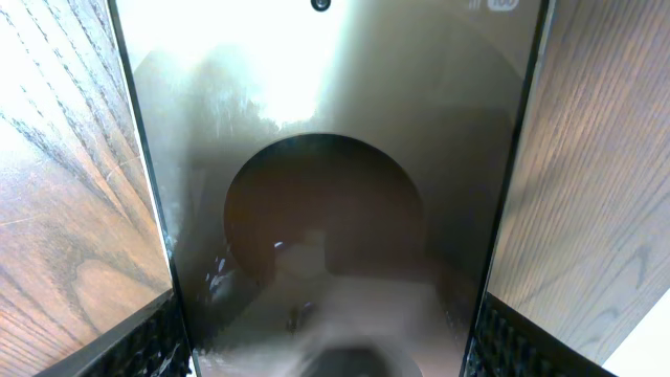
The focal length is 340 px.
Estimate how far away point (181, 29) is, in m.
0.067
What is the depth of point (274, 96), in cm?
7.2
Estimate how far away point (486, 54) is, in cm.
6.6
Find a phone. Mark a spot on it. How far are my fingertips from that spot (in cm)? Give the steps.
Where the fingertips would meet: at (334, 309), depth: about 9.5 cm
Phone: at (329, 110), depth: about 7.2 cm
Ahead = object depth - fingertip depth = 7.2 - 9.5 = -2.3 cm
Right of the fingertips: about -0.1 cm
Down from the fingertips: about -5.0 cm
Straight-line distance = sqrt(ahead^2 + right^2 + down^2) = sqrt((-2.3)^2 + (-0.1)^2 + (-5.0)^2) = 5.5 cm
